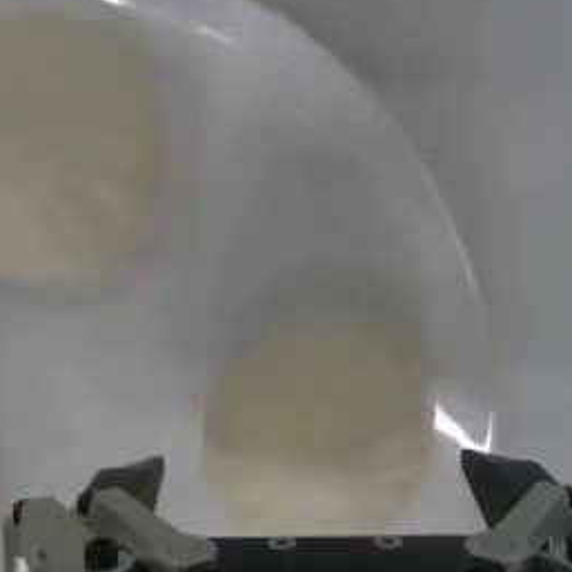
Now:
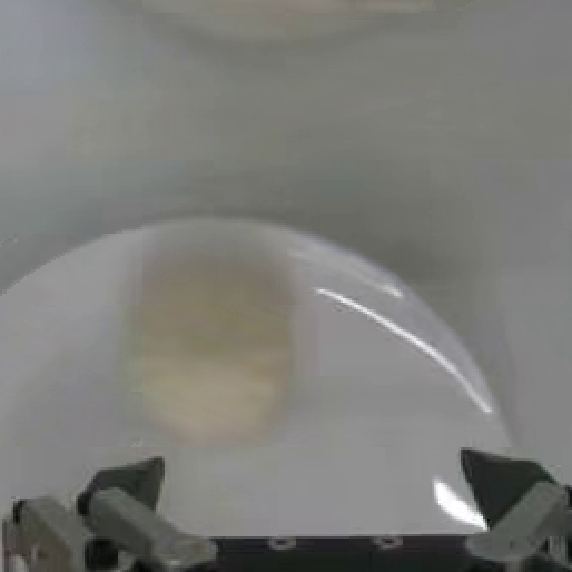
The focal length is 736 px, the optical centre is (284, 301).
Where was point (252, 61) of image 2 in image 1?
out of view
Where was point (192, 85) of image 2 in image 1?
out of view
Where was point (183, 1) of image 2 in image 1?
out of view
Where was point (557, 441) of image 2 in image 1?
[550, 330]
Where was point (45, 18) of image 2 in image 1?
out of view
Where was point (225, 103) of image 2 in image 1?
out of view
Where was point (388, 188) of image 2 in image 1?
out of view
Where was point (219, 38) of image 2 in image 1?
out of view
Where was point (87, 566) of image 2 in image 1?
on the gripper
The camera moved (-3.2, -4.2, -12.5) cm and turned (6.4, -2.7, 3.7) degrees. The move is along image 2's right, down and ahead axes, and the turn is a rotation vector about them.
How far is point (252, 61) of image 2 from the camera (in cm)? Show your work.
Match in image 1: out of view, so can't triangulate
Depth: about 38.7 cm
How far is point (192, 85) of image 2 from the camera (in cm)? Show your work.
Match in image 1: out of view, so can't triangulate
Depth: about 38.0 cm
